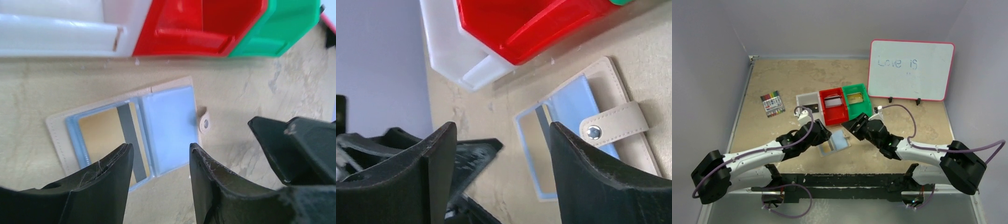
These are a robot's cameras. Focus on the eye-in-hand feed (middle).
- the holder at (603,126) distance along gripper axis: 2 cm.
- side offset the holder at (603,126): 7 cm to the right.
